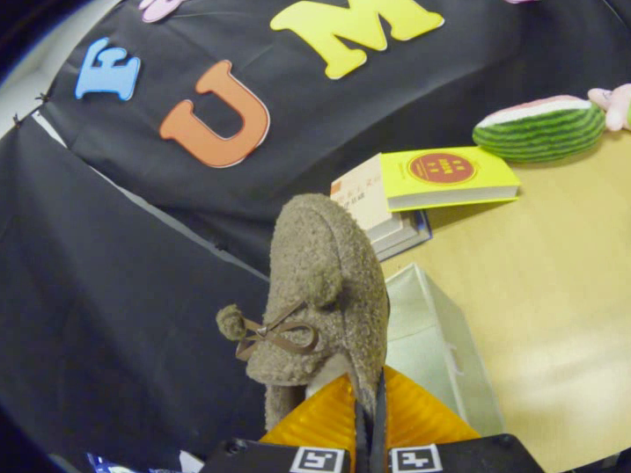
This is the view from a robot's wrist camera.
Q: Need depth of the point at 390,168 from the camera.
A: 55.3cm.
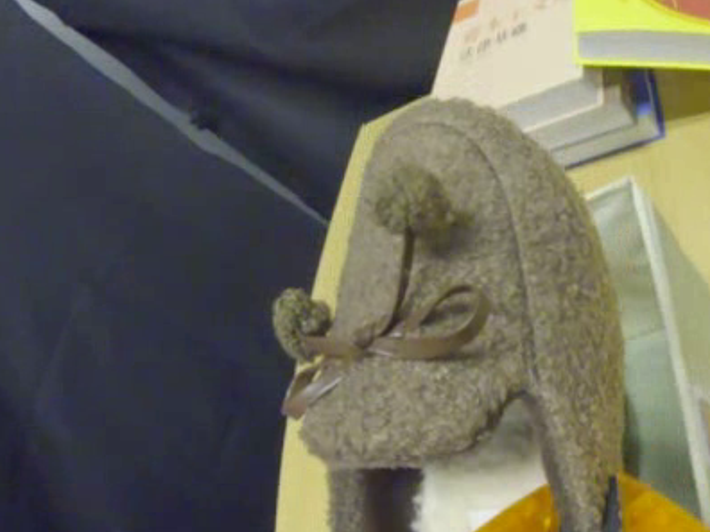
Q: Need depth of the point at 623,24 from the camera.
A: 37.9cm.
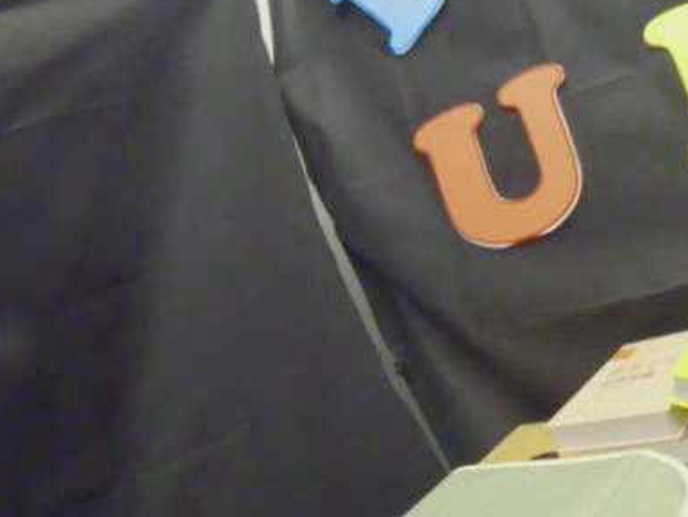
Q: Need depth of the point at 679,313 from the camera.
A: 75.8cm.
